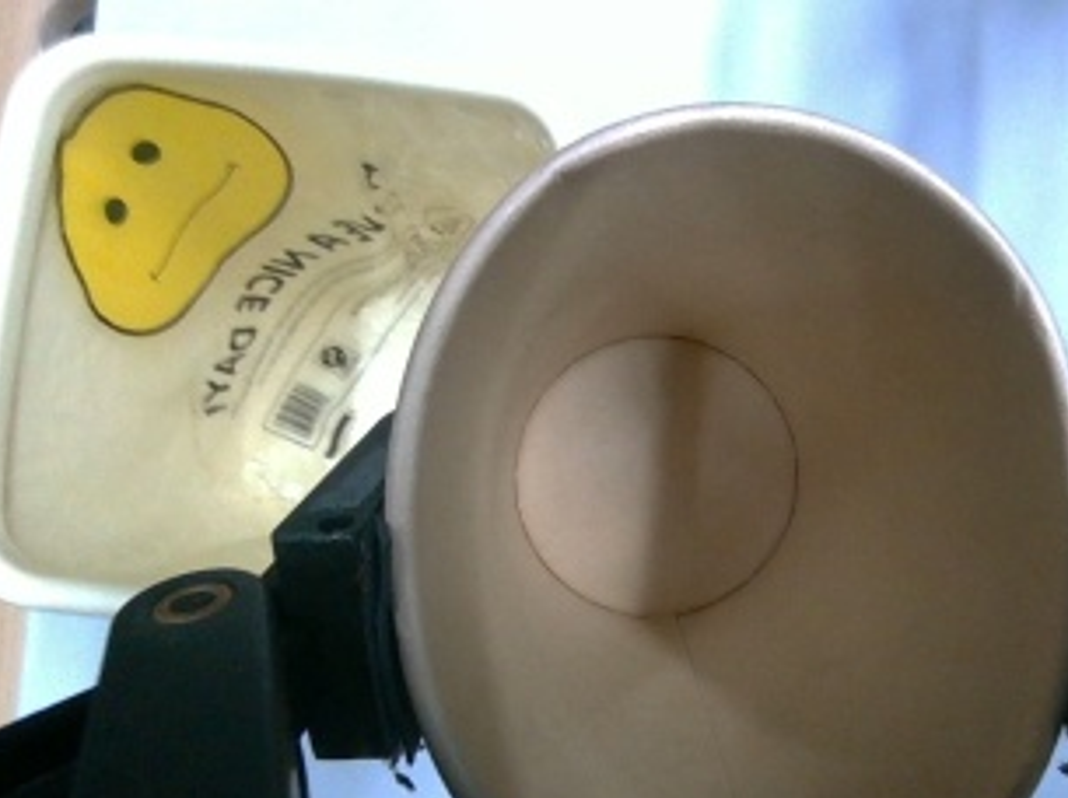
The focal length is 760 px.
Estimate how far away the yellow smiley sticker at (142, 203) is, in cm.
23.1
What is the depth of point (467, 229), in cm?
30.8
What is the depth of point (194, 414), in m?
0.29
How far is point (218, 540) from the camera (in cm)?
28.3
